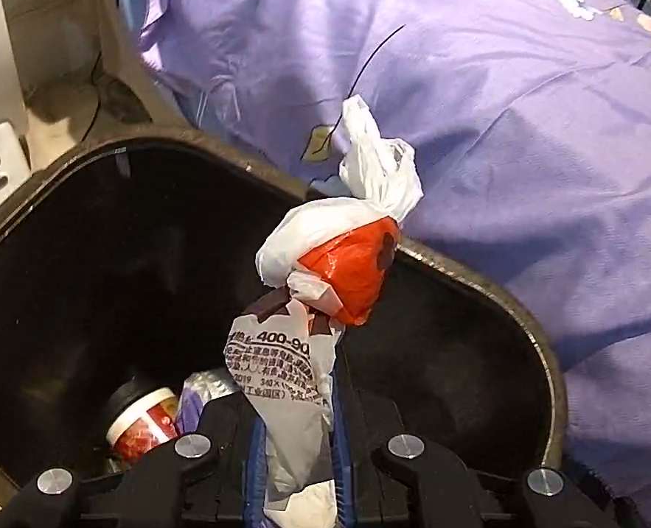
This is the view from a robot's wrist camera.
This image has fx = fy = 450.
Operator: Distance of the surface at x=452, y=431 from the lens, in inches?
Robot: about 10.5 inches
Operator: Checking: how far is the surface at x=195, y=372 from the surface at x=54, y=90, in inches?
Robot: about 46.0 inches
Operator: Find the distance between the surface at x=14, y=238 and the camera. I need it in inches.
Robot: about 7.8 inches
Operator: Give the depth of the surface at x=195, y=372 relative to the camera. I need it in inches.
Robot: about 15.4 inches
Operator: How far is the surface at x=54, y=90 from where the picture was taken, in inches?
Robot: about 43.5 inches
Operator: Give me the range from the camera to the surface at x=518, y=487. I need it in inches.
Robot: about 2.6 inches
